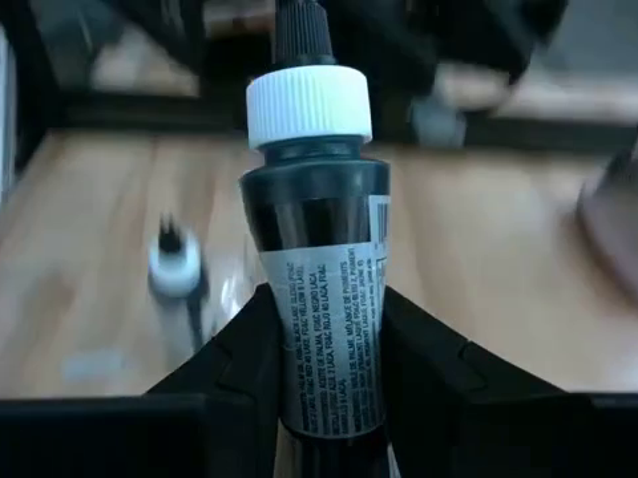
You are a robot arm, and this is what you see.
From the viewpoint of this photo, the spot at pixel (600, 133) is 0.505 m away.
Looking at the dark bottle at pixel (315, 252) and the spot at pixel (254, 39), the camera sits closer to the dark bottle at pixel (315, 252).
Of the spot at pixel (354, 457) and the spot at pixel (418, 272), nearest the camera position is the spot at pixel (354, 457).
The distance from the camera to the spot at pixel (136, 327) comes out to 0.302 m.
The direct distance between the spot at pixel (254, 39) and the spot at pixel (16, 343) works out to 0.257 m.
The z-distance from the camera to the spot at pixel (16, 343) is 0.282 m.
